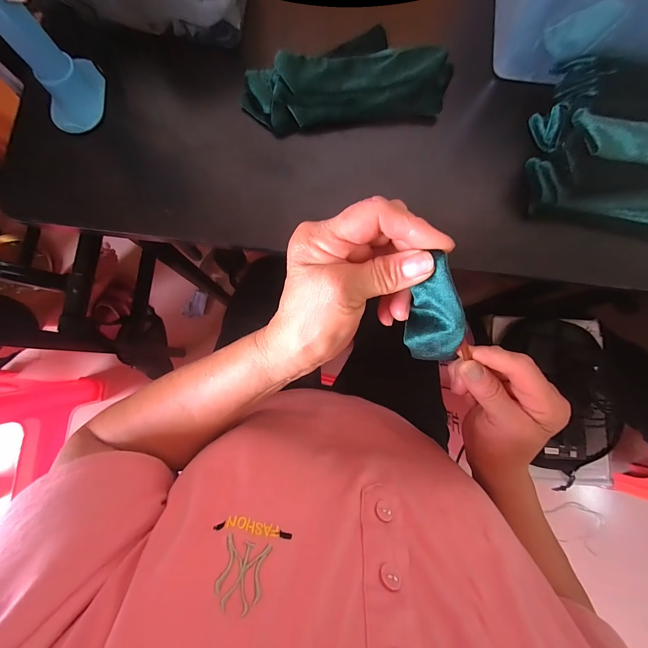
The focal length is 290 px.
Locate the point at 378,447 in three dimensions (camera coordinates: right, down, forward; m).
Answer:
(0.051, 0.114, 0.272)

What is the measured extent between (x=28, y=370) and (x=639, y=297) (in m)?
2.15

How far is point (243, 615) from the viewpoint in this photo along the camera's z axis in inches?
5.28

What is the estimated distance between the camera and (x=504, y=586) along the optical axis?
0.605 feet

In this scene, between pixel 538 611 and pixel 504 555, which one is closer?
pixel 538 611

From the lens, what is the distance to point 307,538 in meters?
0.17

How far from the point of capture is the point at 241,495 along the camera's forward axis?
0.18 meters

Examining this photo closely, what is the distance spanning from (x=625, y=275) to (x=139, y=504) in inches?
19.52

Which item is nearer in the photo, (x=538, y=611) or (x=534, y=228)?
(x=538, y=611)

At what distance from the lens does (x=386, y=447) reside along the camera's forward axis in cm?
27.5

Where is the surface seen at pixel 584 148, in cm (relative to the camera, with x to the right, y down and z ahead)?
(24.6, -16.6, 27.6)

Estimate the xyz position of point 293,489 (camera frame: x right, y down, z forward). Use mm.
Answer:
(-20, 111, 197)

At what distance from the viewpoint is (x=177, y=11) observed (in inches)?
11.74

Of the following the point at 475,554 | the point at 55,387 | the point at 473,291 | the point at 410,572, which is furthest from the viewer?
the point at 55,387

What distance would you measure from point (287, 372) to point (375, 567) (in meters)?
0.13

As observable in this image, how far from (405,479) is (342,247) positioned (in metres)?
0.19

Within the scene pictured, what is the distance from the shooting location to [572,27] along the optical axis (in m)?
0.28

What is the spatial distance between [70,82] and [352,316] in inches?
14.97

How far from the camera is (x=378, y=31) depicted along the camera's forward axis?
0.33 meters

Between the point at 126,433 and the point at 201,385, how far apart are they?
84 millimetres

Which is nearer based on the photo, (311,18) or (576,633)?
(576,633)

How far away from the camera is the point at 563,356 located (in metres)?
0.56

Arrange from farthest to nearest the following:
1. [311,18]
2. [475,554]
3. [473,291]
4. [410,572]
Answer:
[473,291] > [311,18] > [475,554] > [410,572]
